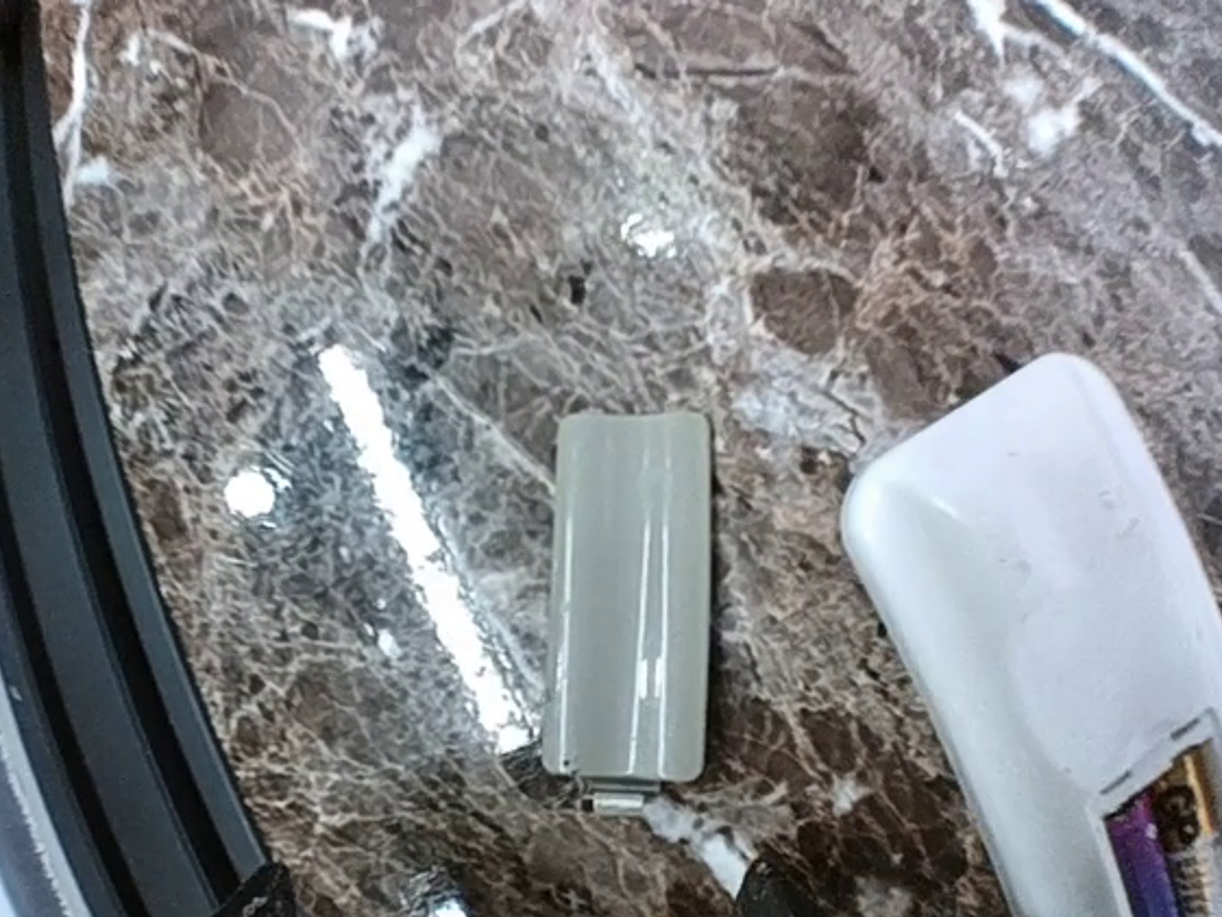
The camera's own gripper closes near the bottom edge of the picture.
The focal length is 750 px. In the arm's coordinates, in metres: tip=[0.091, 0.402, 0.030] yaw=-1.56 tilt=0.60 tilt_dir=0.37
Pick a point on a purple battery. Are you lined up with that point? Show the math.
Purple battery: pixel (1131, 828)
Spot straight below the gripper: (545, 856)
Error right in the picture ≈ 0.087 m
Error up in the picture ≈ 0.007 m
Picture right, in the arm's axes = (cos(yaw), sin(yaw)) = (cos(-1.56), sin(-1.56)) = (0.011, -1.000)
Picture up, in the arm's axes = (-sin(yaw), cos(yaw)) = (1.000, 0.011)
Move = error right × picture right + error up × picture up = 0.087 × (0.011, -1.000) + 0.007 × (1.000, 0.011) = (0.008, -0.087) m
New position = tip + move = (0.091, 0.402) + (0.008, -0.087) = (0.099, 0.315) m
Distance to move = √(0.008² + (-0.087)²) = 0.087 m
Lined up (within 0.02 m)? 0.087 ≥ 0.02, so no
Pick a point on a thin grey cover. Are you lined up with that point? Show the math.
Thin grey cover: pixel (632, 528)
Spot straight below the gripper: (545, 856)
Error right in the picture ≈ 0.015 m
Error up in the picture ≈ 0.053 m
Picture right, in the arm's axes = (cos(yaw), sin(yaw)) = (cos(-1.56), sin(-1.56)) = (0.011, -1.000)
Picture up, in the arm's axes = (-sin(yaw), cos(yaw)) = (1.000, 0.011)
Move = error right × picture right + error up × picture up = 0.015 × (0.011, -1.000) + 0.053 × (1.000, 0.011) = (0.053, -0.014) m
New position = tip + move = (0.091, 0.402) + (0.053, -0.014) = (0.144, 0.388) m
Distance to move = √(0.053² + (-0.014)²) = 0.055 m
Lined up (within 0.02 m)? 0.055 ≥ 0.02, so no
